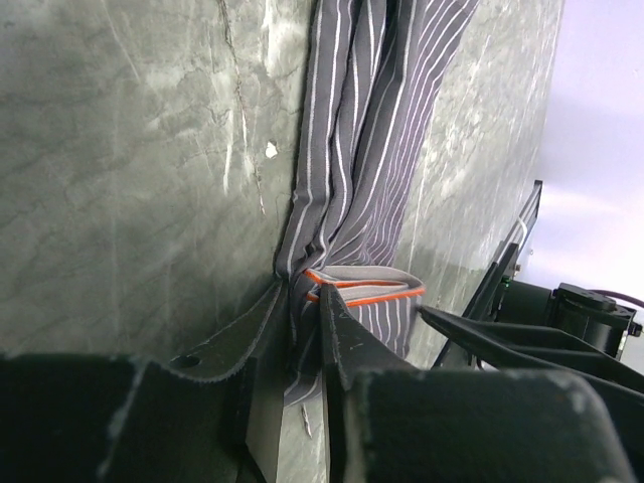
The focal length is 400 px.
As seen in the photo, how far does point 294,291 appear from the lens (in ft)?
0.492

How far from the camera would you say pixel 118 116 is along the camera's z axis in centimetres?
9.0

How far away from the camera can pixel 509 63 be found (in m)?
0.354

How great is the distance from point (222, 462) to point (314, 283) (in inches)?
3.68

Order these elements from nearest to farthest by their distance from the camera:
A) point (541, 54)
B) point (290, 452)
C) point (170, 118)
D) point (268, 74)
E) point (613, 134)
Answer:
point (170, 118), point (268, 74), point (290, 452), point (541, 54), point (613, 134)

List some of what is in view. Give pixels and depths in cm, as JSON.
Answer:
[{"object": "underwear", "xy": [352, 131], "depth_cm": 15.3}]

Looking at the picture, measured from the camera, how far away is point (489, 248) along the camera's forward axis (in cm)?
45.9

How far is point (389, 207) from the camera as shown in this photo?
19.3 centimetres

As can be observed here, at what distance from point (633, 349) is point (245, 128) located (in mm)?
462

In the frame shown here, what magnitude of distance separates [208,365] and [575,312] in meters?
0.475

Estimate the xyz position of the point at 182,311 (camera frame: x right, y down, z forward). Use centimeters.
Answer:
(-4.1, 2.0, 11.7)

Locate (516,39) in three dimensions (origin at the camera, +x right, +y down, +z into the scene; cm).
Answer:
(17.8, -18.6, 35.4)

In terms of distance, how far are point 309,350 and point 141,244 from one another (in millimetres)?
71

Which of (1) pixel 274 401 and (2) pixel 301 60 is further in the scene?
(2) pixel 301 60

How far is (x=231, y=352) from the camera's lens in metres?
0.080

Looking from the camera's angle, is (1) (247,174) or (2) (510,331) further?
(2) (510,331)

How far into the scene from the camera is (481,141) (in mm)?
333

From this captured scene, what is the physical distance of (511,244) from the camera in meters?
0.567
